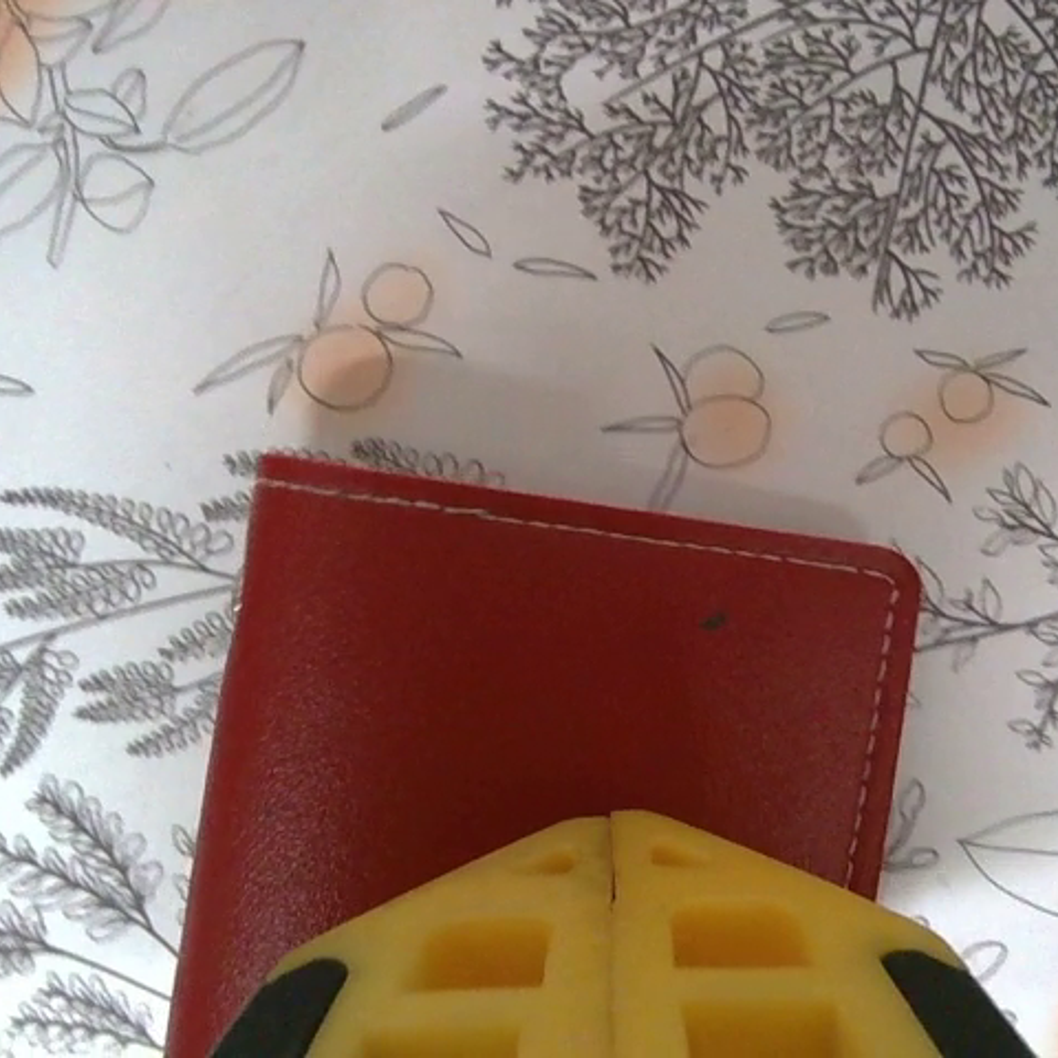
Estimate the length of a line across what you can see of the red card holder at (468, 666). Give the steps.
Physical size ≈ 7.9 cm
Edges: (213, 754), (879, 856)
Size in pixels = √((879 − 213)² + (856 − 754)²) = 674 px
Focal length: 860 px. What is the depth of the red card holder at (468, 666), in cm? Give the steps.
Distance = focal length × physical size / size in pixels = 860 × 7.9 / 674 = 10.1 cm
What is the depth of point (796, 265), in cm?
10.7
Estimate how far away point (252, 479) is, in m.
0.107
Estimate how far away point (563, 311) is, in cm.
10.7
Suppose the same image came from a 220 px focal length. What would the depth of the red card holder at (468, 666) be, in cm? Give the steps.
Distance = focal length × physical size / size in pixels = 220 × 7.9 / 674 = 2.6 cm
